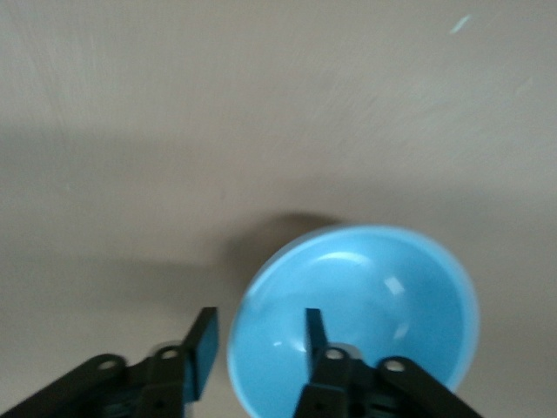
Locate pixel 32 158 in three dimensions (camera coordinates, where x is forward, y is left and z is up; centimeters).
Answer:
(18.4, 13.7, 3.0)

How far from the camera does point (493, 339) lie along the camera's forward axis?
0.252m

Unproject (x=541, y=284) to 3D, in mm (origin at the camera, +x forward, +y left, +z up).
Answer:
(245, -191, -52)

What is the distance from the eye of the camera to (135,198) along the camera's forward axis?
0.643 feet

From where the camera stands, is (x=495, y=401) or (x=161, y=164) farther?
(x=495, y=401)

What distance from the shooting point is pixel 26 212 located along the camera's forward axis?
19.0 centimetres

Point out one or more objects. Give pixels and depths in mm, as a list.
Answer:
- blue bowl (374, 305): 206 mm

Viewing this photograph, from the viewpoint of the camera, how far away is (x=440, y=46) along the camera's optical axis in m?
0.195

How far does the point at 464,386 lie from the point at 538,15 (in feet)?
0.848

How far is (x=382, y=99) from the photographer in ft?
0.652

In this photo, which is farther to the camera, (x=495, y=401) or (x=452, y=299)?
(x=495, y=401)

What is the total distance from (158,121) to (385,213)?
14.8cm

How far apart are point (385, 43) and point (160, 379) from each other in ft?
0.648

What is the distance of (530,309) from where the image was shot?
0.249 metres

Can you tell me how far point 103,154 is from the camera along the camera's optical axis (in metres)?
0.188

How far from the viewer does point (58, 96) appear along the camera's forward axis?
17.8 cm

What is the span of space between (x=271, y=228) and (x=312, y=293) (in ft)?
0.153

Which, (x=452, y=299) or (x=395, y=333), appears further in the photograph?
(x=395, y=333)
